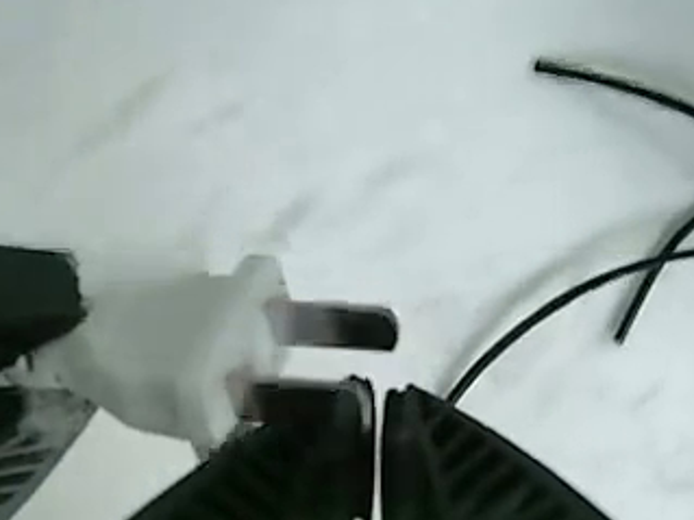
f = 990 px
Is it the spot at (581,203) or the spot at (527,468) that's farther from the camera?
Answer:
Of the pair the spot at (581,203) and the spot at (527,468), the one farther out is the spot at (581,203).
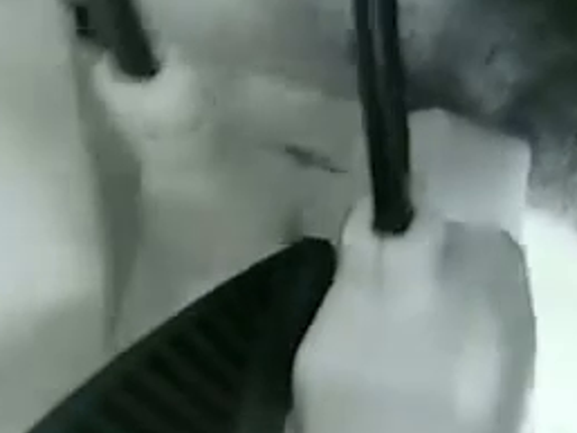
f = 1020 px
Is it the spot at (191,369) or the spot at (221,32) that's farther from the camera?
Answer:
Of the pair the spot at (191,369) and the spot at (221,32), the one farther out is the spot at (221,32).
